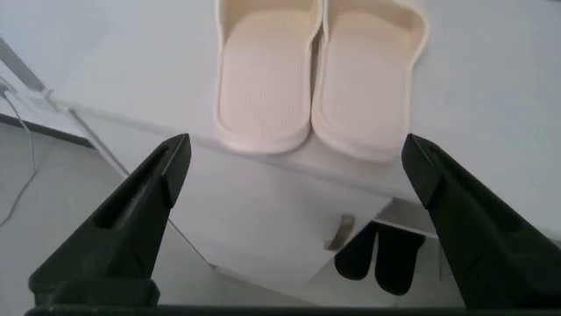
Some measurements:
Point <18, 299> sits 94.6 cm from the camera.
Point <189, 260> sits 99.9 cm from the camera.
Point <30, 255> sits 102.0 cm from the camera.
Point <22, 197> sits 113.4 cm from the camera.
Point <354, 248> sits 65.4 cm from the camera.
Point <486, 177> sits 25.5 cm from the camera.
